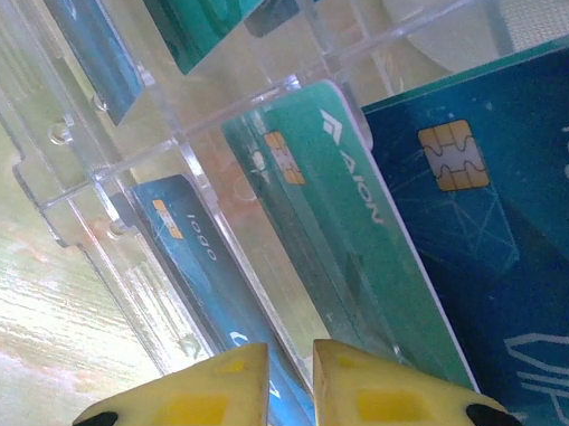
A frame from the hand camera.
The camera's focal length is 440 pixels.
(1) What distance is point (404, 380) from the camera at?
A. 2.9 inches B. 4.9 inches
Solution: A.
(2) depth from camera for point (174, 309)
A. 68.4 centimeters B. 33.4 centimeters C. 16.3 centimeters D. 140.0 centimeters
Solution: C.
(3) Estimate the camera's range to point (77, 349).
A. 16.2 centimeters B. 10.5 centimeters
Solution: A.
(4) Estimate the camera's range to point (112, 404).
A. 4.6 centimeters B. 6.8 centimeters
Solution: B.
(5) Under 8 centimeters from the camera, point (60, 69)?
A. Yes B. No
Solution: B.
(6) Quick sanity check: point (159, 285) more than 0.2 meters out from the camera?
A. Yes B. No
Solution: B.
